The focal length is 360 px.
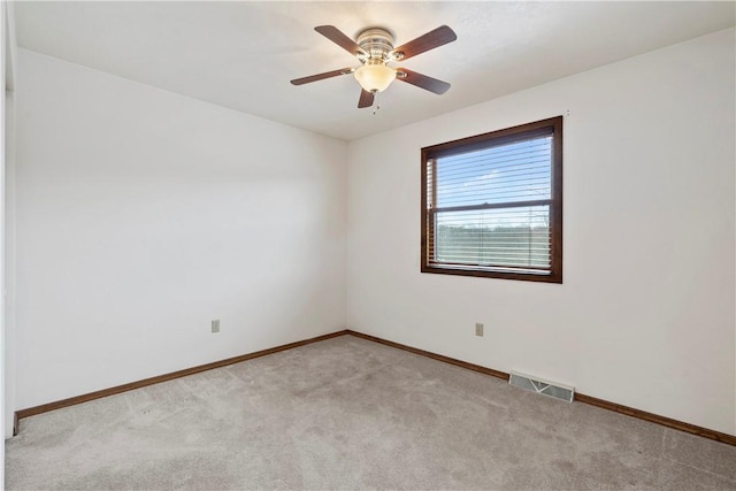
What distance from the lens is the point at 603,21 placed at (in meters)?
2.04

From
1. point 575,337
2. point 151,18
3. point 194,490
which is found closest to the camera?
point 194,490

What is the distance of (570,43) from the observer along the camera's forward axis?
7.45 feet

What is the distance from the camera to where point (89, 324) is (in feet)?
8.70

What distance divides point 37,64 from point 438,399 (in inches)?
144

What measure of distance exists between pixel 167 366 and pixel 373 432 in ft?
6.27

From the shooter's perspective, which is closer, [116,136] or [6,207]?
[6,207]

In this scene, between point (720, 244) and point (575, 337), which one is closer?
point (720, 244)

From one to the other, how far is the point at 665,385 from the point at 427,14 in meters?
2.77

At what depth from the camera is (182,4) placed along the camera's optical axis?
192 centimetres

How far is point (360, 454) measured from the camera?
6.61 feet

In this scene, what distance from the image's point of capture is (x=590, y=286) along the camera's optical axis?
2662 millimetres

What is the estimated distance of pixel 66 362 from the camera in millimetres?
2557

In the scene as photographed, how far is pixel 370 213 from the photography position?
4.28 m

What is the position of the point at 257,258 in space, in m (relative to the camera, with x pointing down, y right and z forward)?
(0.13, -1.13, 3.65)

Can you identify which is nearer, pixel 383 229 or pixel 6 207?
pixel 6 207

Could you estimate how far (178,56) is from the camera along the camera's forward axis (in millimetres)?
2443

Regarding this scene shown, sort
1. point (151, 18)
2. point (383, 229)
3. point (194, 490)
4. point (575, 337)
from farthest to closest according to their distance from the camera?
point (383, 229)
point (575, 337)
point (151, 18)
point (194, 490)

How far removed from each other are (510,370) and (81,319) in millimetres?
3398

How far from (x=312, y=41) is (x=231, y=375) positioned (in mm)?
2704

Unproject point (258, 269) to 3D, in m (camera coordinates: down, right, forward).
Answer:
(0.25, -1.12, 3.66)

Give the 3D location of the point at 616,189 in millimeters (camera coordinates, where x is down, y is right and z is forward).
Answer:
(-400, 1770, 2543)

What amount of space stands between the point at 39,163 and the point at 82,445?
6.06 feet
